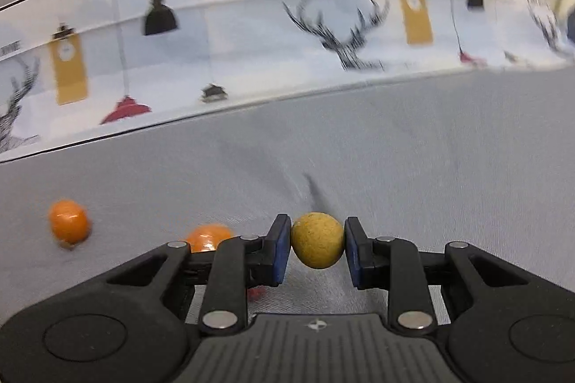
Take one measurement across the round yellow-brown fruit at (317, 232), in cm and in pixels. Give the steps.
Real span ≈ 2.3 cm
Edges: (317, 212), (317, 268)
Span in pixels = 268 - 212 = 56 px
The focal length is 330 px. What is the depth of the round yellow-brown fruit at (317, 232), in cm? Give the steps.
Depth = focal length · real span / span in pixels = 330 · 2.3 / 56 = 13.6 cm
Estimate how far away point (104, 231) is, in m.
0.225
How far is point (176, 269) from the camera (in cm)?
7.5
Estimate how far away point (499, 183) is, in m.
0.265
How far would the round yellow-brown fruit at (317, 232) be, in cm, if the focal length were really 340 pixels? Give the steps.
Depth = focal length · real span / span in pixels = 340 · 2.3 / 56 = 14.0 cm
